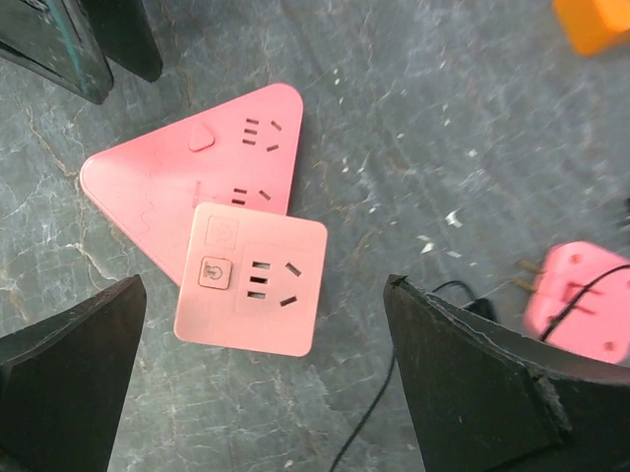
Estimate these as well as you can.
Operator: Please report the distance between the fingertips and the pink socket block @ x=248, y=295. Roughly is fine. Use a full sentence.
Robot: The straight-line distance between the gripper tips and the pink socket block @ x=248, y=295 is 3 cm.
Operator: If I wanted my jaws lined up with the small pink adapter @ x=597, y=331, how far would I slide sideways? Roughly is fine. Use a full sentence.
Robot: Relative to the jaws, the side-to-side position of the small pink adapter @ x=597, y=331 is 19 cm to the right.
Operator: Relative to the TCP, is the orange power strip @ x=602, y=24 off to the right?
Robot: yes
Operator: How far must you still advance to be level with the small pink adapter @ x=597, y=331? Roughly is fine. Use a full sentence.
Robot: The small pink adapter @ x=597, y=331 lies ahead of the gripper tips, along the gripper axis, by 3 cm.
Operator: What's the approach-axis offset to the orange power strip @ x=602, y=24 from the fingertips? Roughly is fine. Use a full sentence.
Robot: The orange power strip @ x=602, y=24 lies ahead of the gripper tips, along the gripper axis, by 18 cm.
